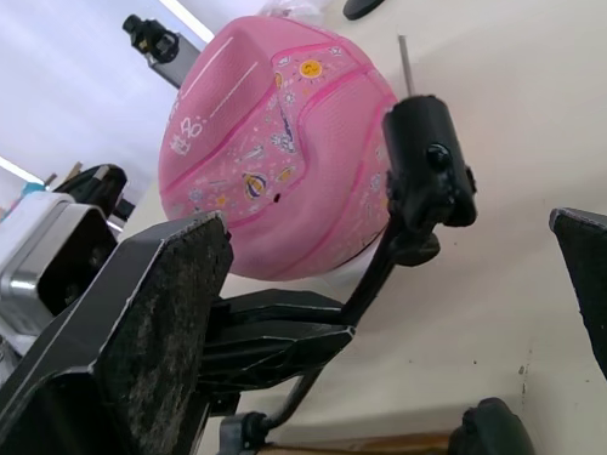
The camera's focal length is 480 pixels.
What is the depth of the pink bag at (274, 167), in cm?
28.5
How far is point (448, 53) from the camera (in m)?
0.407
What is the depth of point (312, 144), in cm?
25.3
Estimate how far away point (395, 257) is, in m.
0.141
